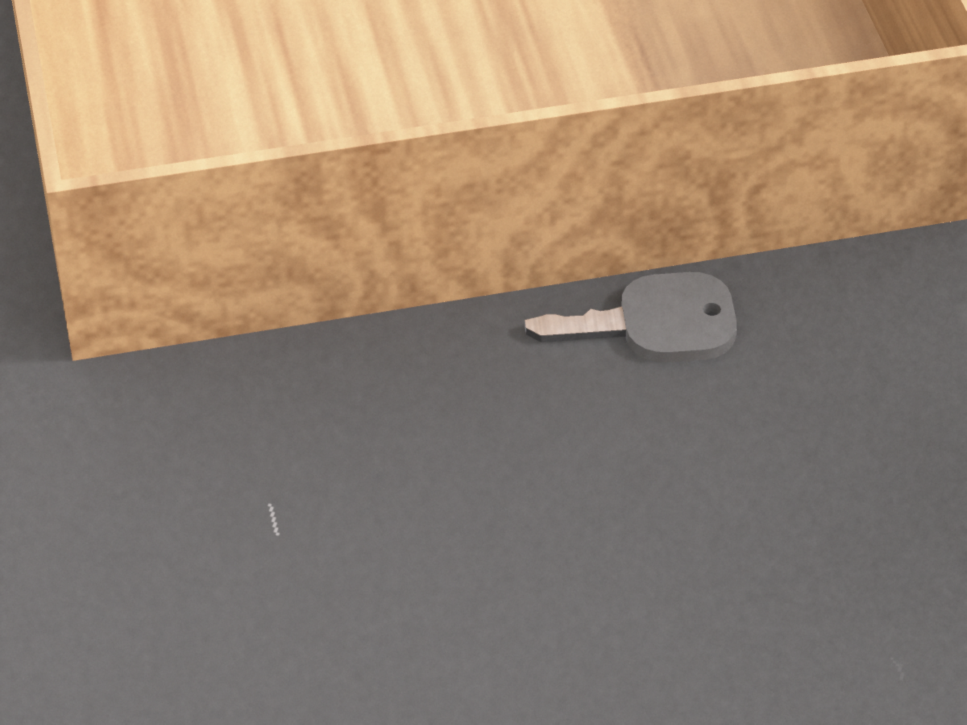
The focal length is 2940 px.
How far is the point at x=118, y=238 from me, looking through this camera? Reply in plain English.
In camera coordinates, the point at x=118, y=238 has a depth of 61.3 cm.
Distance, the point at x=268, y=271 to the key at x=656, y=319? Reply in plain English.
The distance separating the point at x=268, y=271 and the key at x=656, y=319 is roughly 8.5 cm.
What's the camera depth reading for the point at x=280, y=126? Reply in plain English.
The depth of the point at x=280, y=126 is 68.3 cm.
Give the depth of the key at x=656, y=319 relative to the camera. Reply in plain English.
The key at x=656, y=319 lies at roughly 63.8 cm from the camera.
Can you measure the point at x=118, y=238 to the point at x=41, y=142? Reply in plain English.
The 3D distance between the point at x=118, y=238 and the point at x=41, y=142 comes to 2.5 cm.
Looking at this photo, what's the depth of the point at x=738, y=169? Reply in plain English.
From where the picture was taken, the point at x=738, y=169 is about 63.7 cm away.
